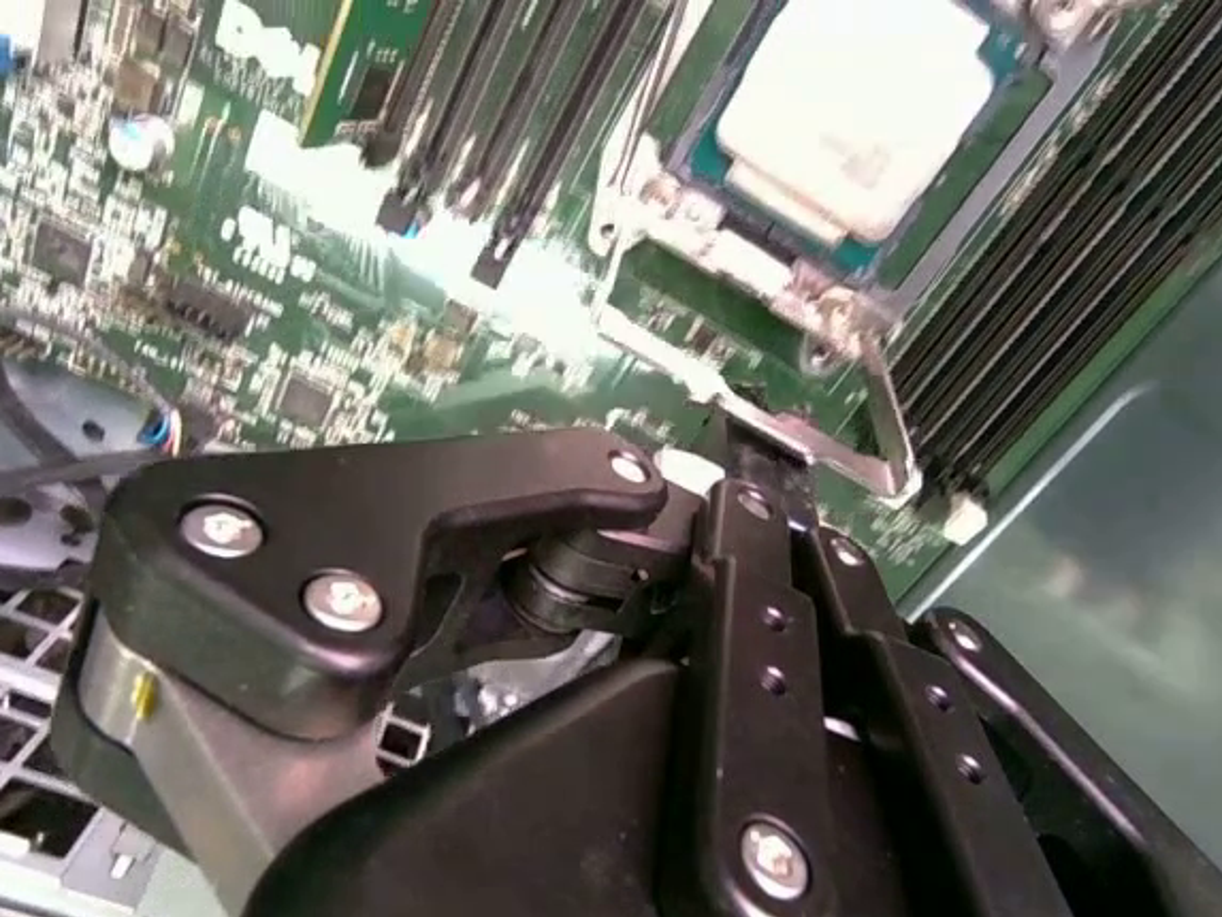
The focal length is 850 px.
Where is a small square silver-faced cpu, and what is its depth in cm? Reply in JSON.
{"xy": [862, 105], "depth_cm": 16.3}
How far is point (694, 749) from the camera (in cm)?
7.2
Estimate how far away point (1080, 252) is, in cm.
18.5
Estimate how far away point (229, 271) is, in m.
0.188
